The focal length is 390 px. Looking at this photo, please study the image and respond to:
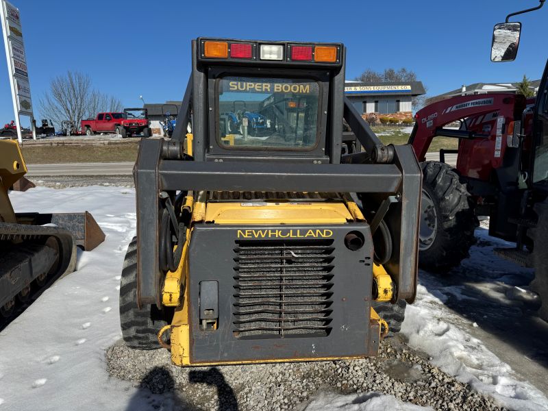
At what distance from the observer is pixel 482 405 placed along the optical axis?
8.04 ft

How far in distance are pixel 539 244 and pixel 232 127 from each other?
249 centimetres

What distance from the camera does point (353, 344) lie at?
253 centimetres

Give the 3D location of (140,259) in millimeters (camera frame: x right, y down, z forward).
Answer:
(-780, 317, 2293)

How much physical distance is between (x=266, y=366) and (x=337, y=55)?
2.35 meters

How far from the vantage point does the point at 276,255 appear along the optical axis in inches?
98.3

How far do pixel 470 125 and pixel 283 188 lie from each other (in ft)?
12.0

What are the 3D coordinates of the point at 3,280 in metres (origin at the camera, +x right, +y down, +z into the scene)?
(-2.13, 0.59, 3.09)

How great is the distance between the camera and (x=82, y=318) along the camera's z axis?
3516 mm

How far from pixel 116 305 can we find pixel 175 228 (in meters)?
1.58

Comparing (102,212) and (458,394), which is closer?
(458,394)

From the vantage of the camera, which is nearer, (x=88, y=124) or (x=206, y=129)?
(x=206, y=129)

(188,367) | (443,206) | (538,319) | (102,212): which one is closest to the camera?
(188,367)

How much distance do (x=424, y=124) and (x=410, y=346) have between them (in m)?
3.50

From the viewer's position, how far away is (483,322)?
357cm

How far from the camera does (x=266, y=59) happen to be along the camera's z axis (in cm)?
286

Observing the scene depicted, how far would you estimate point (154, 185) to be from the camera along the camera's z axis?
2.29 meters

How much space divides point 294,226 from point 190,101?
1592 mm

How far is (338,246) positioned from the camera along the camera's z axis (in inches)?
98.0

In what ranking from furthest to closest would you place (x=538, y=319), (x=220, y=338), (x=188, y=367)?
(x=538, y=319)
(x=188, y=367)
(x=220, y=338)

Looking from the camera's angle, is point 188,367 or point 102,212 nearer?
point 188,367

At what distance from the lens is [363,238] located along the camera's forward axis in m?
2.49

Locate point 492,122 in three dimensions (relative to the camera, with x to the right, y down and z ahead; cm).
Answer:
(261, -99, 470)
